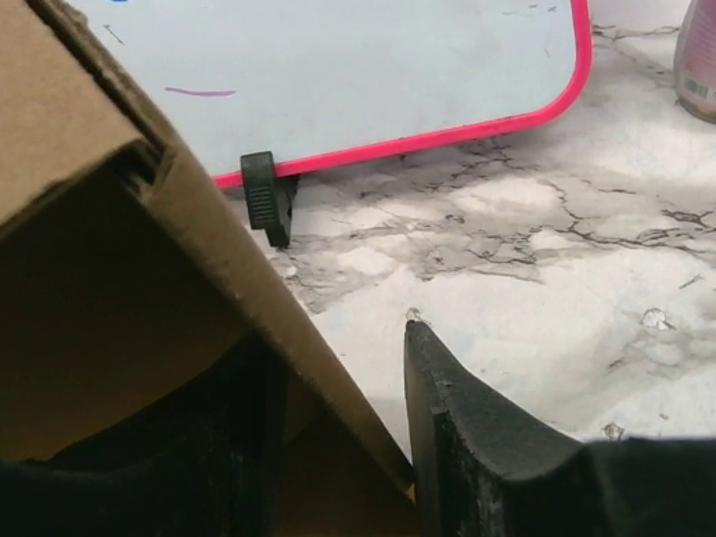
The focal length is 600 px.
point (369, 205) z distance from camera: 267 millimetres
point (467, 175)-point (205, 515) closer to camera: Point (205, 515)
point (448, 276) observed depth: 240 millimetres
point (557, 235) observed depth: 238 millimetres
